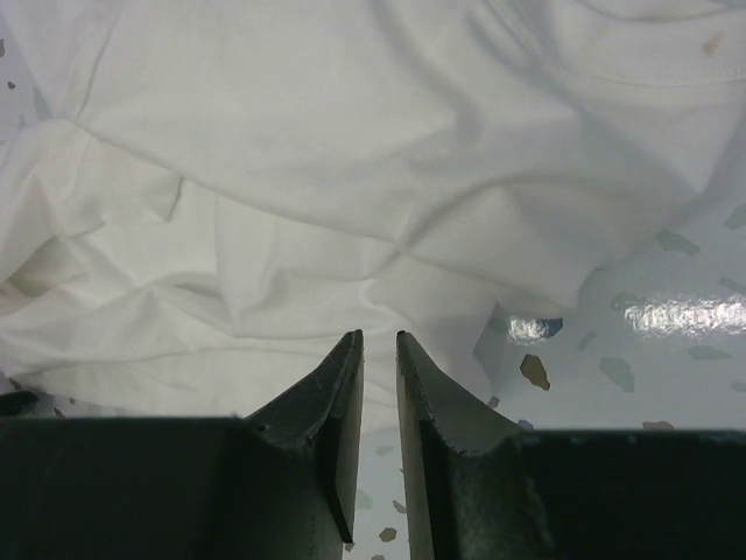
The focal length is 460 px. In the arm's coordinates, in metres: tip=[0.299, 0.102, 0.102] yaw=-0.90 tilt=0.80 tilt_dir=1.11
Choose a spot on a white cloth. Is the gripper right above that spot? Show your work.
White cloth: at (260, 180)
Going straight down, the gripper lands at: (444, 300)
Error right in the picture ≈ -0.078 m
Error up in the picture ≈ 0.055 m
Picture right, in the arm's axes = (cos(yaw), sin(yaw)) = (cos(-0.90), sin(-0.90)) = (0.622, -0.783)
Picture up, in the arm's axes = (-sin(yaw), cos(yaw)) = (0.783, 0.622)
Move = error right · picture right + error up · picture up = -0.078 · (0.622, -0.783) + 0.055 · (0.783, 0.622) = (-0.005, 0.095) m
Target = tip + move = (0.299, 0.102) + (-0.005, 0.095) = (0.294, 0.197) m
Distance to move = √((-0.005)² + 0.095²) = 0.095 m
Lined up (within 0.02 m)? 0.095 ≥ 0.02, so no
